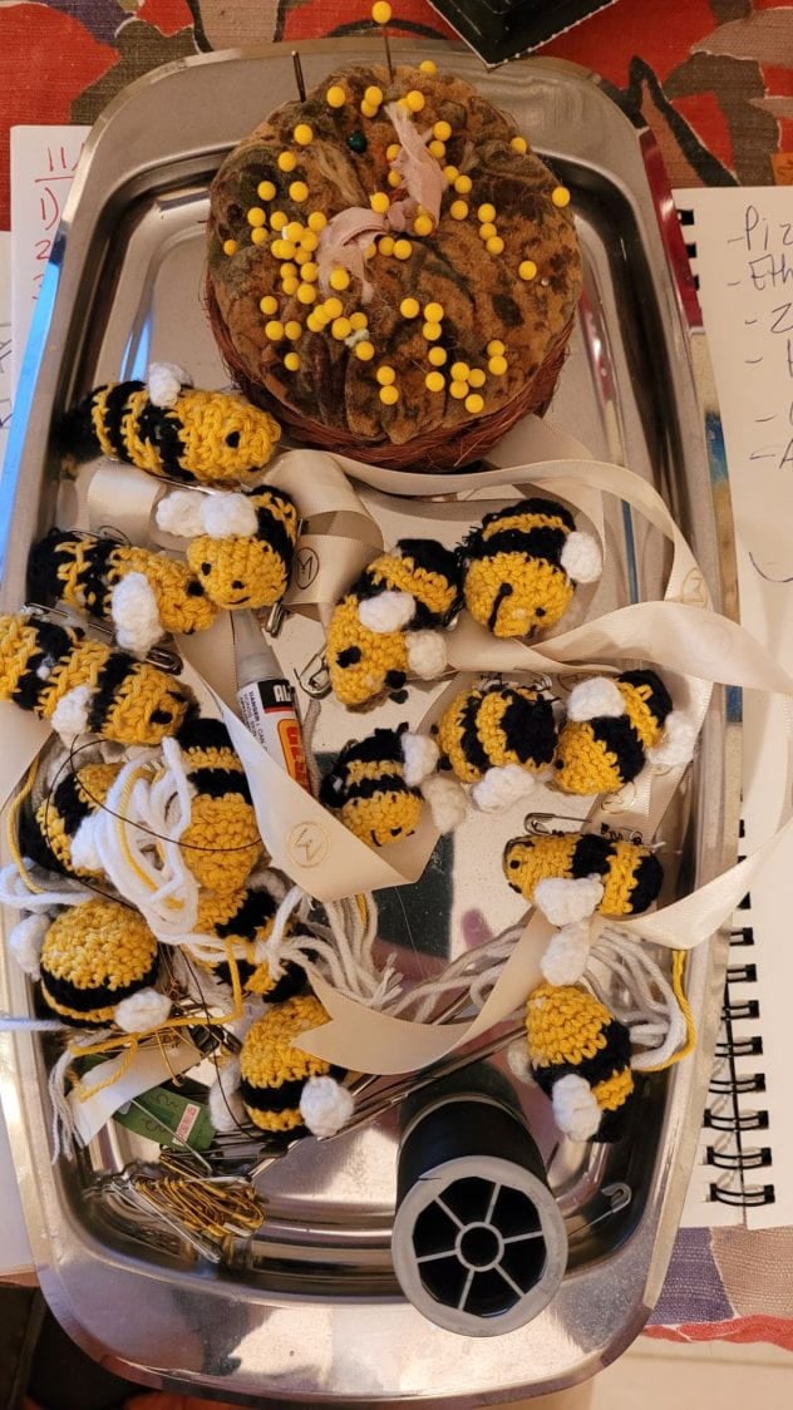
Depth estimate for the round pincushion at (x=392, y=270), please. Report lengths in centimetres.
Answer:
Roughly 31.6 cm.
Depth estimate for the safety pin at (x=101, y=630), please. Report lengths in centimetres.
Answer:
Roughly 35.0 cm.
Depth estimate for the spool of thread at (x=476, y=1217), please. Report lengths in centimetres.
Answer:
Roughly 31.3 cm.
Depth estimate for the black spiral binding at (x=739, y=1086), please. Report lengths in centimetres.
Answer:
Roughly 40.9 cm.
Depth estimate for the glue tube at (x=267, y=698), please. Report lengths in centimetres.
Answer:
Roughly 34.2 cm.
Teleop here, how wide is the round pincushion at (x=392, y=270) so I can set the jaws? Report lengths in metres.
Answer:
I'd say 0.096 m.
